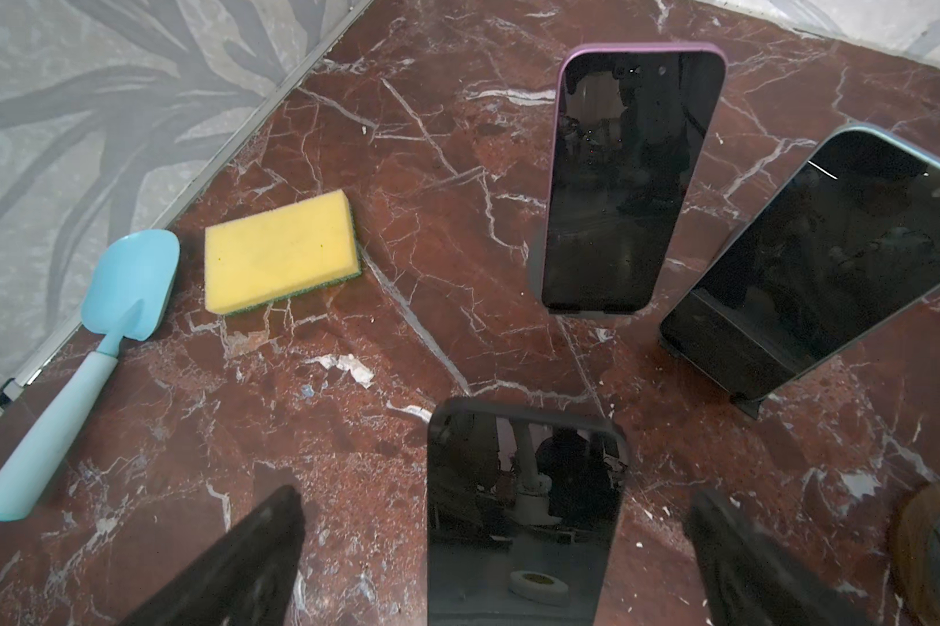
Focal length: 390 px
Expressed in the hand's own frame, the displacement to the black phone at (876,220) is 16.8 cm to the right, 3.5 cm up and 9.7 cm forward.
